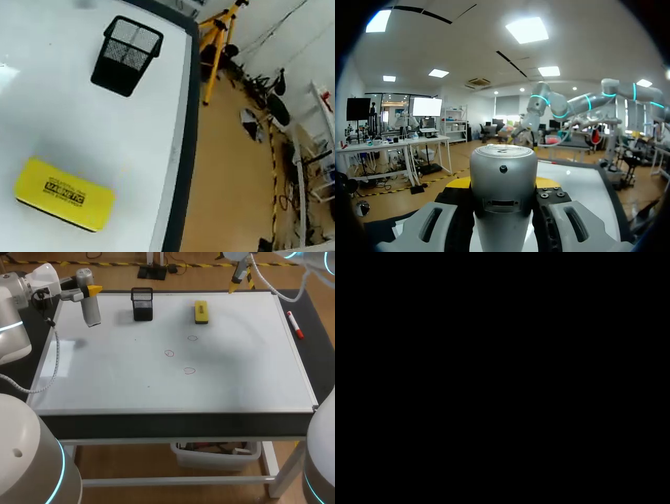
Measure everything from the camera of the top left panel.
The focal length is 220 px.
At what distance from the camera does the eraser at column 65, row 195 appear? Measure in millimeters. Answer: around 201 mm
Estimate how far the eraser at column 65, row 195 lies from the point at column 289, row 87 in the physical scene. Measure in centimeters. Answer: around 303.5 cm
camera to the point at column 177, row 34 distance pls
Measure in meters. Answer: around 0.574 m
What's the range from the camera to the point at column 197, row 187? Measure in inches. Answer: around 52.4 in
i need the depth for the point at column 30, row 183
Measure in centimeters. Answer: around 18.8 cm
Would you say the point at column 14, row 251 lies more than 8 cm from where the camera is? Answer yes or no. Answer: yes
